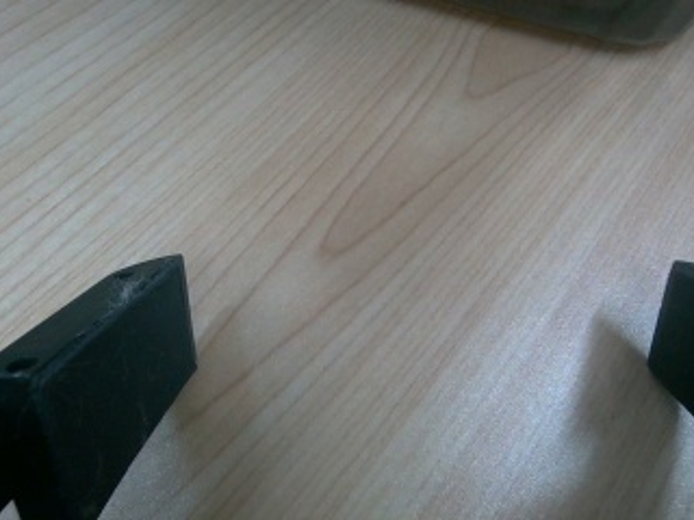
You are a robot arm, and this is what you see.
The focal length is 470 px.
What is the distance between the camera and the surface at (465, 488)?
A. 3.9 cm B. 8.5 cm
B.

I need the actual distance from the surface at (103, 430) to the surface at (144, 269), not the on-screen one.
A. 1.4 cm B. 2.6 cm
B.

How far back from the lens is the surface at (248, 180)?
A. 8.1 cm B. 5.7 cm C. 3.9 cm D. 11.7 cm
D.

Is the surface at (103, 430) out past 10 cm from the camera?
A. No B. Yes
A.

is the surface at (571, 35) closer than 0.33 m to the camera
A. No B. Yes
B.

